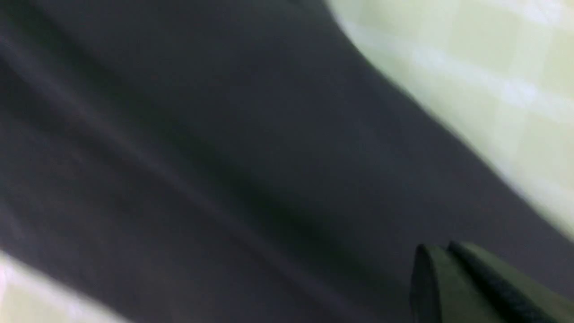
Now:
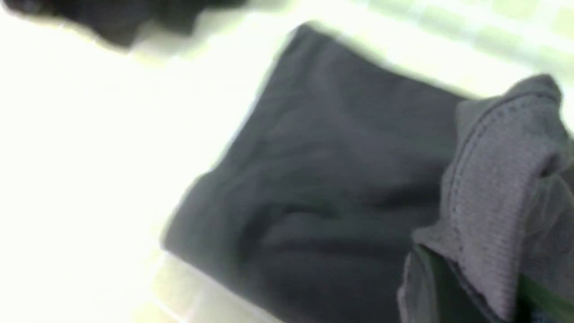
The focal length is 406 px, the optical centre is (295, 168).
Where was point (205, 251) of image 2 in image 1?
out of view
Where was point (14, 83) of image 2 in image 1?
out of view
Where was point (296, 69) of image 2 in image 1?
out of view
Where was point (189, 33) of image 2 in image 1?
out of view
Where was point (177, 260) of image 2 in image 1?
out of view
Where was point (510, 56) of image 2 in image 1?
out of view
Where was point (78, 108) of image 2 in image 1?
out of view
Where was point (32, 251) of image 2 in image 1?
out of view
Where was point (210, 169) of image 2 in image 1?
out of view
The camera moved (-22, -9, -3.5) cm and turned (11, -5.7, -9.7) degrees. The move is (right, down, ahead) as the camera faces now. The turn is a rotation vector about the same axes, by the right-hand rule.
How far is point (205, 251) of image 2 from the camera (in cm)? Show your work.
Same point in image 1: out of view, so can't triangulate
Depth by eye ~ 33.8 cm
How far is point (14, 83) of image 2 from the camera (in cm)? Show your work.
Same point in image 1: out of view, so can't triangulate
Depth by eye ~ 44.0 cm
